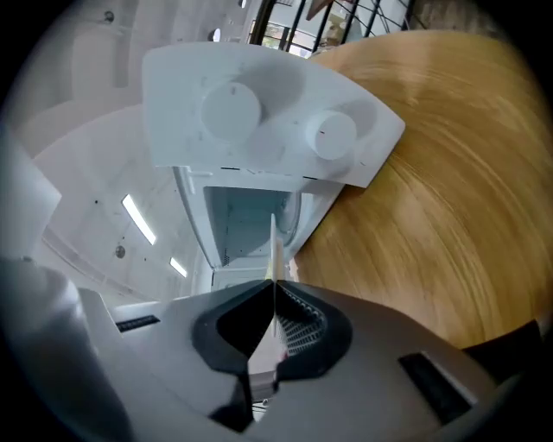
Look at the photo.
Which one's further back, point column 340, row 203 or the microwave at column 260, row 111?
A. point column 340, row 203 B. the microwave at column 260, row 111
A.
Find the distance between point column 391, row 231 and the camera.
A. 7 centimeters B. 4 centimeters C. 13 centimeters D. 2 centimeters
C.
Could you check which is nearer to the camera, point column 293, row 267 or point column 177, row 121?
A. point column 293, row 267 B. point column 177, row 121
B.
What distance separates point column 264, row 104 from the camera?
A. 2 centimeters B. 7 centimeters C. 15 centimeters D. 3 centimeters
B.
Camera-to-point column 244, row 298 range?
A. 7 centimeters B. 11 centimeters
A.
Along the viewing direction, how far away is point column 289, row 208?
A. 65 centimeters B. 124 centimeters C. 34 centimeters
C.
